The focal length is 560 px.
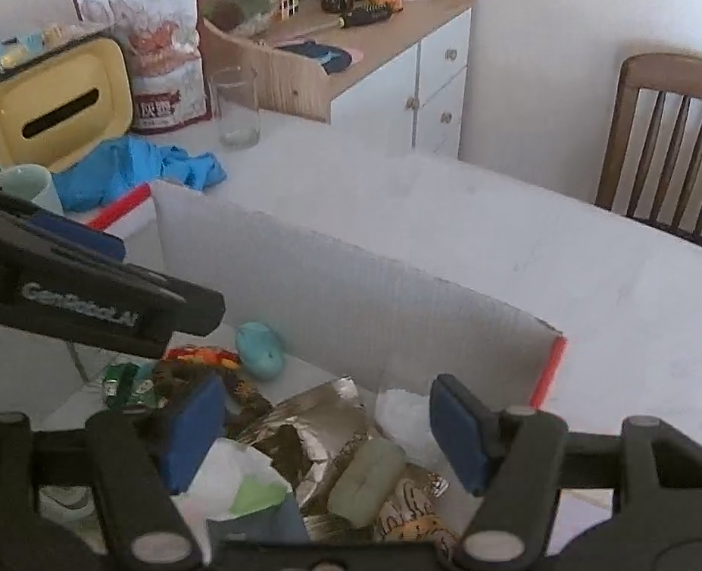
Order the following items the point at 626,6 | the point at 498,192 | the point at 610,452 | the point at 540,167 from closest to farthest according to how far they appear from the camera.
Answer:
the point at 610,452
the point at 498,192
the point at 626,6
the point at 540,167

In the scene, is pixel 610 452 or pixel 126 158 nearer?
pixel 610 452

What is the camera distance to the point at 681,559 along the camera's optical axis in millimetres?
51

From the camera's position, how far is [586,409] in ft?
1.159

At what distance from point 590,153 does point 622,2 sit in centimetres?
34.4

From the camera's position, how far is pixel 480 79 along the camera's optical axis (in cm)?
115.8

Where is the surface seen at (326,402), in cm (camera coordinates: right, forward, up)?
(-1.4, 31.9, -6.7)

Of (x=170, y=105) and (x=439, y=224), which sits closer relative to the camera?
(x=439, y=224)

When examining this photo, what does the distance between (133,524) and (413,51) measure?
34.82 inches

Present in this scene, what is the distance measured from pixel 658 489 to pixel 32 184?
1.668 ft

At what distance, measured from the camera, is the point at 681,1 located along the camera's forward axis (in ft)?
2.760

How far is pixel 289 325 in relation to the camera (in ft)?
1.207

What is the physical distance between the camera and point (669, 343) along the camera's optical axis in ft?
1.287

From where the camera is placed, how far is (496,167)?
1272 mm

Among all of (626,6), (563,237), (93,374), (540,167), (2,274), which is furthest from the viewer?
(540,167)

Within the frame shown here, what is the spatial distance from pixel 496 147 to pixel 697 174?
1.526ft

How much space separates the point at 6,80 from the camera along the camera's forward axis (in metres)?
0.433

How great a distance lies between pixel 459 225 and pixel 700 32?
0.803 meters

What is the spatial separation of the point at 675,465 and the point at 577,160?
3.962ft

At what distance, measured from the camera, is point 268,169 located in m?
0.572

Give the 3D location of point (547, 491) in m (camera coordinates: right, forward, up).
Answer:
(0.027, 0.070, -0.028)

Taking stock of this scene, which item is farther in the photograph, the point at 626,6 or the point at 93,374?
the point at 626,6

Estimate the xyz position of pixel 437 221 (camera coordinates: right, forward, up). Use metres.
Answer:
(0.079, 0.507, 0.058)
